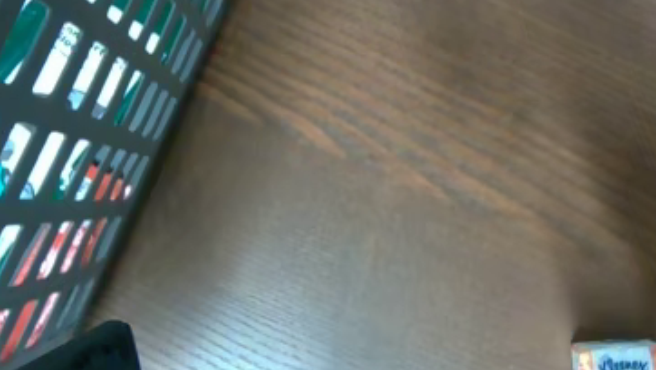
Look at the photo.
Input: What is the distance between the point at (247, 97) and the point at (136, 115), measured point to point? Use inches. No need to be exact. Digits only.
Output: 4
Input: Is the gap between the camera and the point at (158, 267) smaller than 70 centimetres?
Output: yes
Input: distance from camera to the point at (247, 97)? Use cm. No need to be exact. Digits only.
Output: 40
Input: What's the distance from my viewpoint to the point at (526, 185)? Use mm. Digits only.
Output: 377
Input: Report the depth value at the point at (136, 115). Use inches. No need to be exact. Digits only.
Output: 12
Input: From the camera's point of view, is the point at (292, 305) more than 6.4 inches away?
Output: yes
